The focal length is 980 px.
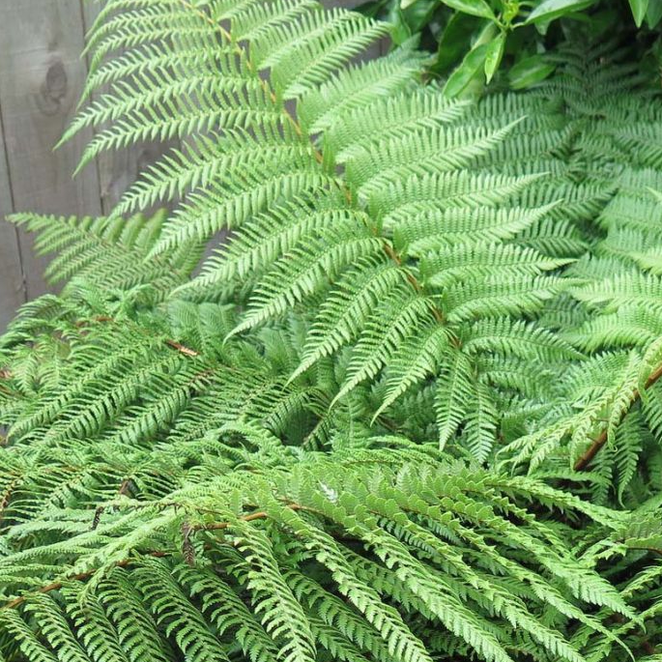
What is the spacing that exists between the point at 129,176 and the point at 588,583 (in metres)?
1.74

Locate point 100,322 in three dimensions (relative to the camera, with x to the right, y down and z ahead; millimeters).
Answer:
(-354, -13, 1501)

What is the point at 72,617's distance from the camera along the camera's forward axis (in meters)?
0.91

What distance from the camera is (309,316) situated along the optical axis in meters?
1.45

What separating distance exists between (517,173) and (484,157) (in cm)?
6

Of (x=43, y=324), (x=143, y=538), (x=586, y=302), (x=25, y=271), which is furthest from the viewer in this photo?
(x=25, y=271)

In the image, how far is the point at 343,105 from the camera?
4.74ft

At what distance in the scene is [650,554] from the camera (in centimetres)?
115

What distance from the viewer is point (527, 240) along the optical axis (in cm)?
150

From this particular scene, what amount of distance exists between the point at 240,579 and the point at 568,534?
0.42m

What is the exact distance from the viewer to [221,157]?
134cm

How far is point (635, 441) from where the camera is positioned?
120cm

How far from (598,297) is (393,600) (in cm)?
50

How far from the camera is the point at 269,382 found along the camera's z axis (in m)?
1.37

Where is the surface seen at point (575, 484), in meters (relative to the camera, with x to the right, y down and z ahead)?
(0.31, 0.19, 1.23)

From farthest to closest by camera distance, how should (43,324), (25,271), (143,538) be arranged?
(25,271), (43,324), (143,538)

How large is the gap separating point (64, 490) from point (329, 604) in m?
0.36

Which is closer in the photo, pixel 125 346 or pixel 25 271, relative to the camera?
pixel 125 346

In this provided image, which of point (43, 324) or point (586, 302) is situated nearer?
point (586, 302)

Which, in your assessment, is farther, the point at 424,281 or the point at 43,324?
the point at 43,324

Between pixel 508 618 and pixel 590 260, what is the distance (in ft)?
2.11

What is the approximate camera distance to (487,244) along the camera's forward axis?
139 centimetres

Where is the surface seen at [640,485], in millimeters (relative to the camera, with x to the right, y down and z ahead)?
(386, 193, 1229)
